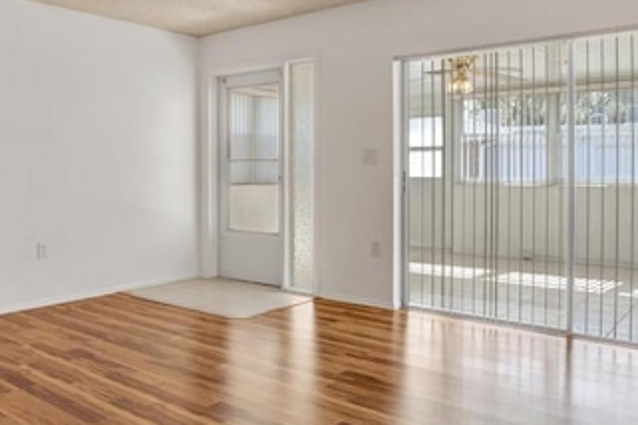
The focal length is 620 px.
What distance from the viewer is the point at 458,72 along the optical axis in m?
5.28

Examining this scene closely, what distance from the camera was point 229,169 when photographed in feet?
21.7

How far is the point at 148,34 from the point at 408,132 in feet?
9.09

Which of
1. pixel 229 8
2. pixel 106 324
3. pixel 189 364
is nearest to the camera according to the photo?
pixel 189 364

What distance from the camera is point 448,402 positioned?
338 cm

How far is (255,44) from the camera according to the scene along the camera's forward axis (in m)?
6.17

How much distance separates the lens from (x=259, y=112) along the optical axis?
20.8 feet

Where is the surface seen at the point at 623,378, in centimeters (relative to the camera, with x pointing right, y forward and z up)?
(167, 392, -92)

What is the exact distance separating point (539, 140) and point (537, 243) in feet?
7.65

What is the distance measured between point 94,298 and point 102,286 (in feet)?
0.66

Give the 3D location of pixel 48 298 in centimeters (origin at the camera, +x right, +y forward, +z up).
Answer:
(-236, 519, -76)

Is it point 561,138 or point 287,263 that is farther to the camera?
point 287,263

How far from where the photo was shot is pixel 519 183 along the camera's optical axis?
526cm

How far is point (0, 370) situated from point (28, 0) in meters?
3.13

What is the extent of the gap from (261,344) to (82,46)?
319 cm

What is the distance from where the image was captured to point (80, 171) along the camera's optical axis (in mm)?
5427

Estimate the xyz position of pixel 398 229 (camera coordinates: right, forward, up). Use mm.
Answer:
(635, 5461, -132)

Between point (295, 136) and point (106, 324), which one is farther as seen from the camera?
point (295, 136)

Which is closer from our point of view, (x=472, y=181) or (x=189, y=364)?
(x=189, y=364)

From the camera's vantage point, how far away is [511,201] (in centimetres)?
563

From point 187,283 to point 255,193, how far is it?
1.16m

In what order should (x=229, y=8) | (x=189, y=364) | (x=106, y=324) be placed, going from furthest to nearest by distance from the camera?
(x=229, y=8) > (x=106, y=324) > (x=189, y=364)

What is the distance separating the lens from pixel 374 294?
18.3ft
